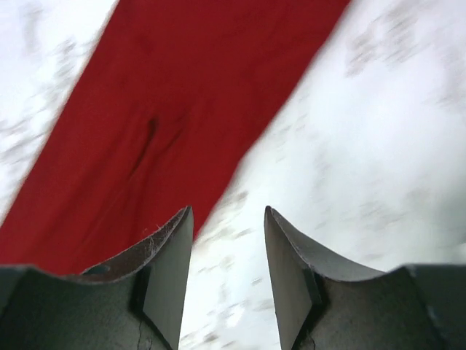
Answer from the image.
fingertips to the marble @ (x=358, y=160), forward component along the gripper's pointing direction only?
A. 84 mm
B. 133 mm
B. 133 mm

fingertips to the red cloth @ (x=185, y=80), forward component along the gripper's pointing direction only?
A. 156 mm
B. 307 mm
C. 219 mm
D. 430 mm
C. 219 mm

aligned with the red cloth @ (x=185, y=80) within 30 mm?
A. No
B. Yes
A. No

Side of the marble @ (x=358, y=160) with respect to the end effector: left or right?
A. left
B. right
B. right

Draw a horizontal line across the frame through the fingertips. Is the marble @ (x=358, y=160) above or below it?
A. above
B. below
A. above

